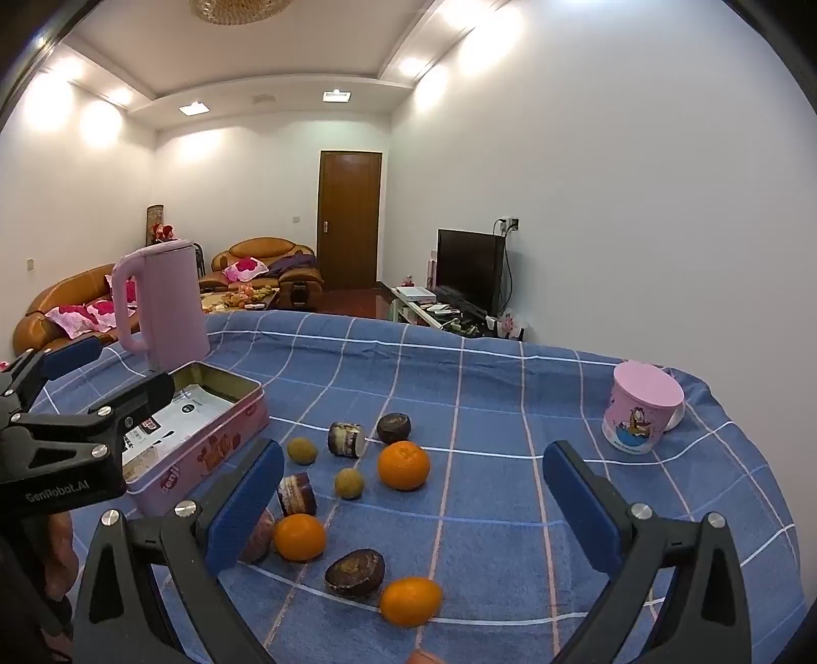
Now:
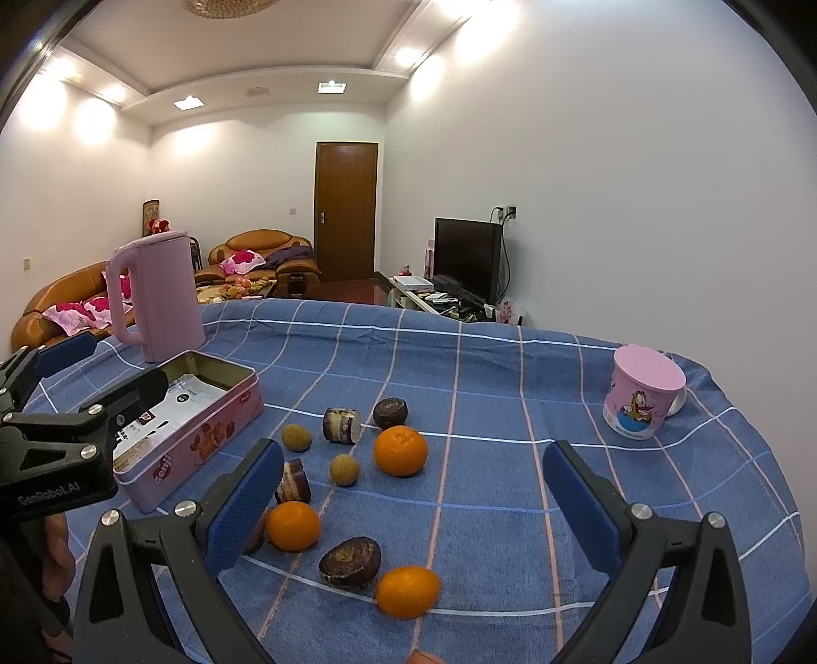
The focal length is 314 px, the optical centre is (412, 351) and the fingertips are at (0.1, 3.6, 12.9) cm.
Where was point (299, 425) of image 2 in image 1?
[305, 438]
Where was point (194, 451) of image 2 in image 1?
[201, 462]
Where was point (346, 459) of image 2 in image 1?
[351, 473]
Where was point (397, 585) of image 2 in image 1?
[401, 595]
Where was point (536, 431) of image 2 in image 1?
[537, 447]
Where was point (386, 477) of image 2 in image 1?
[389, 491]
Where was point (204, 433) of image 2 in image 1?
[211, 445]
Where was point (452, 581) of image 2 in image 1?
[453, 591]
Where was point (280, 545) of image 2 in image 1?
[286, 556]
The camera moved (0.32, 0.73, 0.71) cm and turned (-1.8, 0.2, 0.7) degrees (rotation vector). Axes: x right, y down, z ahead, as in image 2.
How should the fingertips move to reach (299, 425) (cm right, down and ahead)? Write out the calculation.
In image 1: (305, 438)
Lens distortion: small
With the camera's turn undone = (305, 438) rotated by (1.8, -0.2, -0.7) degrees = (306, 429)
Parallax in x = 306 - 299 = 7 px, too small to triangulate
Depth by eye: about 28.5 cm
Right of the camera: about -10.9 cm
Down from the camera: about 7.1 cm
Offset = (right, down, depth) - fingertips = (-10.9, 7.1, 28.5) - (0.1, 3.6, 12.9) = (-11.0, 3.5, 15.6) cm
Between the fingers? no
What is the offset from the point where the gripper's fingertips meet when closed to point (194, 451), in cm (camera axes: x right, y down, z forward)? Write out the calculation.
In image 1: (201, 462)
Lens distortion: too large to triangulate
Depth by eye: about 23.0 cm
Right of the camera: about -20.3 cm
Down from the camera: about 9.3 cm
Offset = (right, down, depth) - fingertips = (-20.3, 9.3, 23.0) - (0.1, 3.6, 12.9) = (-20.4, 5.7, 10.1) cm
Between the fingers? no
